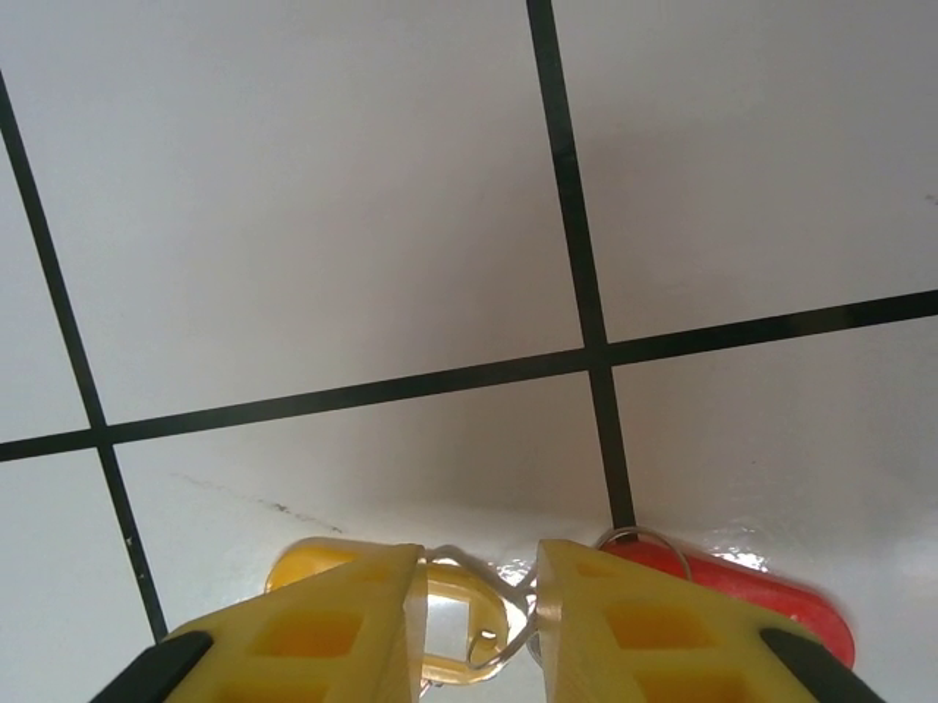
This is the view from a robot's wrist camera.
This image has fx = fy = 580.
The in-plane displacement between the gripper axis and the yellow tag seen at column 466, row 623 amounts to two millimetres left and twenty-four millimetres down.
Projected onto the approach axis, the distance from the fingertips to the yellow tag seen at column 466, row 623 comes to nine millimetres.
